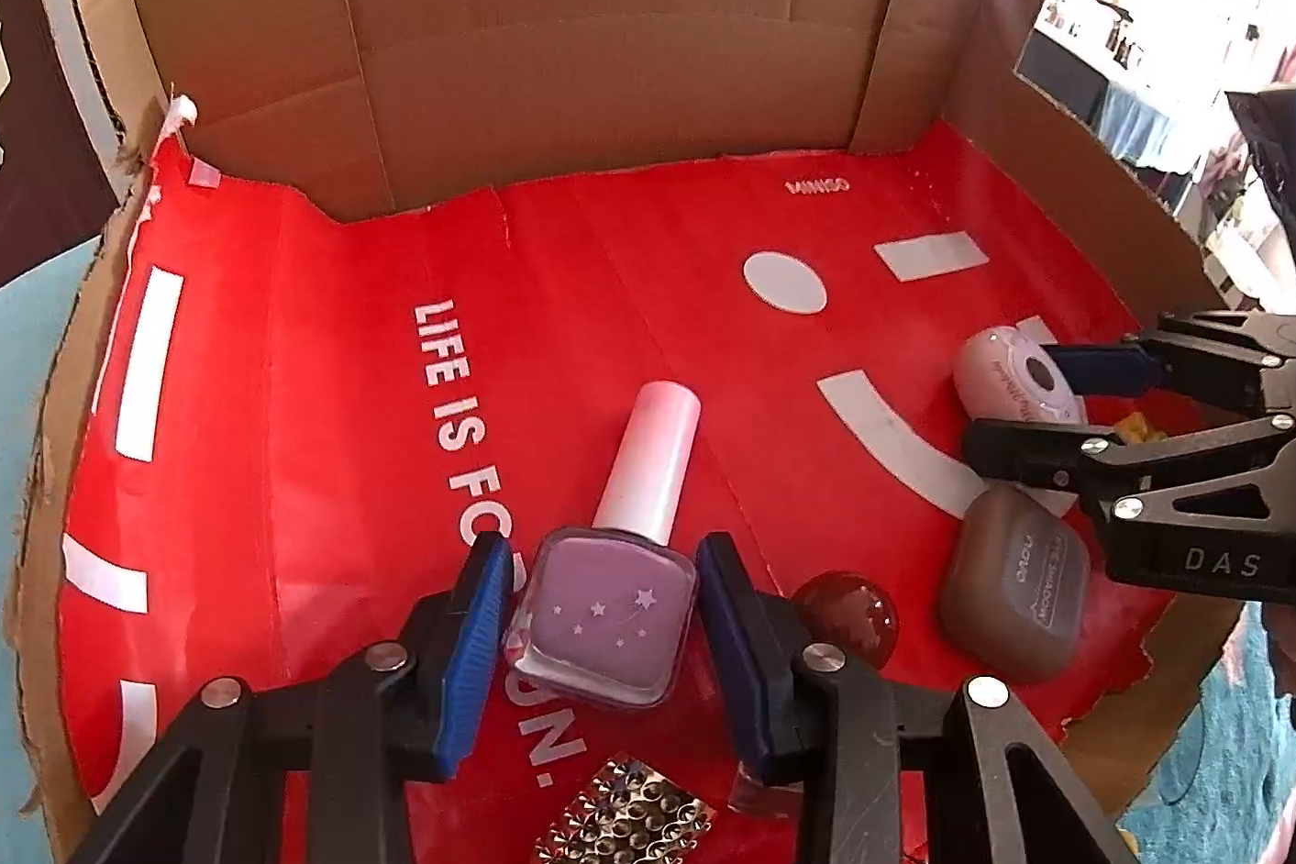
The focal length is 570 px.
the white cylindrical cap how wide 1.6 cm
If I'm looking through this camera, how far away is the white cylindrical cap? 12.6 cm
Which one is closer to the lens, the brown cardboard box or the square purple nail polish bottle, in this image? The square purple nail polish bottle
